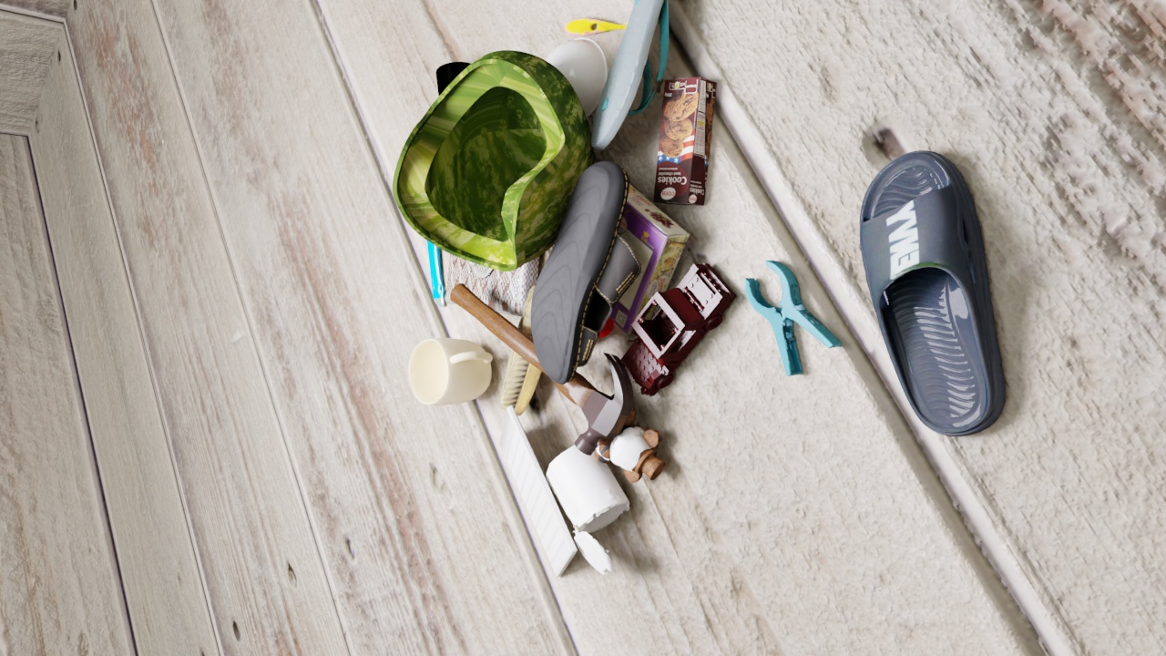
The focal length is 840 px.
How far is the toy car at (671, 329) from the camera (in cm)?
97.7
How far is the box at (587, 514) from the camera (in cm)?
105.2
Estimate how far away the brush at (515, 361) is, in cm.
114.1
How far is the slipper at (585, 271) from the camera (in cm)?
98.1
